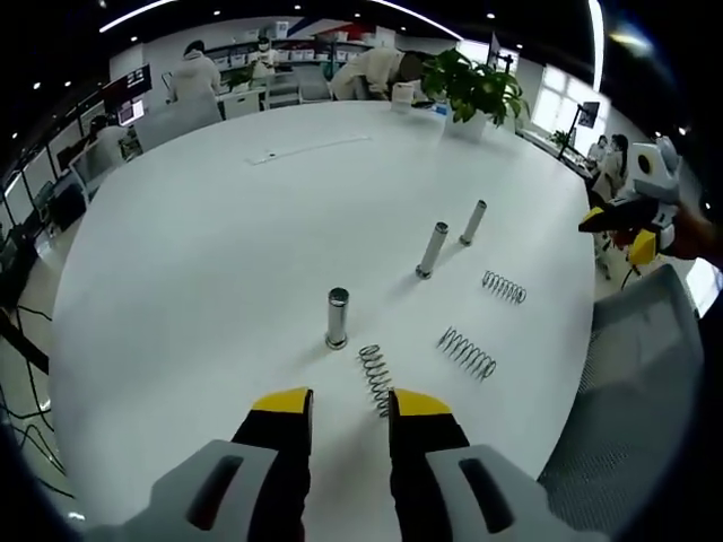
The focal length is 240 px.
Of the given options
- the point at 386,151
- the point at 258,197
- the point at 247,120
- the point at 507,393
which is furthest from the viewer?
the point at 247,120

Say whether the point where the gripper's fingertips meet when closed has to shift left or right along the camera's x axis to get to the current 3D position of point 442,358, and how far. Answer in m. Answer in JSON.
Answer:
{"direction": "right", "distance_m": 0.065}

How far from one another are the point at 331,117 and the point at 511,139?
41.95 inches

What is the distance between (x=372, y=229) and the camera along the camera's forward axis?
0.866 ft

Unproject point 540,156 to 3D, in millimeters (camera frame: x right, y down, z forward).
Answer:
(1026, -694, 886)

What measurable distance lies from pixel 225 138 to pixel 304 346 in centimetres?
64.5

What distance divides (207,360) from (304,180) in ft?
0.930

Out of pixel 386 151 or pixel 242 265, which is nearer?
pixel 242 265

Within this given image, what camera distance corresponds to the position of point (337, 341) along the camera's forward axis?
0.166 meters

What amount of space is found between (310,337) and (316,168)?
0.296m

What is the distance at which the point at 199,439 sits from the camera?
0.113 meters

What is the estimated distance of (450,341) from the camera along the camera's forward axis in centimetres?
18.1

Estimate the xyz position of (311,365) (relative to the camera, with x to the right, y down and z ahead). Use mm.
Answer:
(-32, 60, 162)

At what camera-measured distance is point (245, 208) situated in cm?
27.9

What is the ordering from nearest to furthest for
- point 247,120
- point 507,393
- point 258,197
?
point 507,393 < point 258,197 < point 247,120

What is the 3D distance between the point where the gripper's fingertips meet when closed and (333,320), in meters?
0.047

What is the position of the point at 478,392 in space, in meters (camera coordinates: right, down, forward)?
(0.096, 0.086, 0.154)

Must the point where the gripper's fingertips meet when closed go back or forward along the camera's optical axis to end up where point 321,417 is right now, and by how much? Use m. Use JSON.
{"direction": "forward", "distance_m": 0.023}

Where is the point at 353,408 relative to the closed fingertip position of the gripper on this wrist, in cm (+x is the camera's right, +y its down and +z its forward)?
(-0.5, 2.7, 2.9)

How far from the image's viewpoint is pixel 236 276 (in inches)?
8.17

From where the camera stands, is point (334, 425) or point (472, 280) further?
point (472, 280)

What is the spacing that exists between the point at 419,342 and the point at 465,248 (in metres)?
0.142

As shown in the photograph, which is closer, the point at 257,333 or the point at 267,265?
the point at 257,333

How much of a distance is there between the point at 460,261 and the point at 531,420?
181mm

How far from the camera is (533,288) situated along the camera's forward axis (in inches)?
9.04

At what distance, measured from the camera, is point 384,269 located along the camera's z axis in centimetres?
22.7

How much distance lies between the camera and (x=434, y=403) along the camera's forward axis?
0.091 metres
